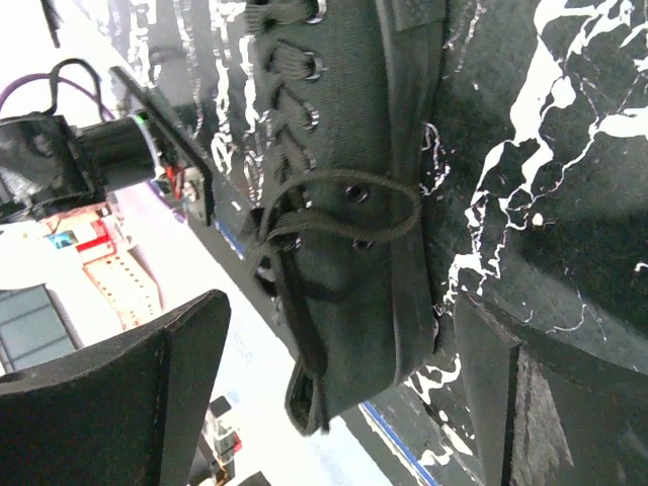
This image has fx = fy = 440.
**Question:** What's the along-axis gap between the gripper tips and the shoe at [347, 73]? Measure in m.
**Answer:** 0.047 m.

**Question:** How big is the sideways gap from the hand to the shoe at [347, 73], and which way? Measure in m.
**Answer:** Right by 0.004 m.

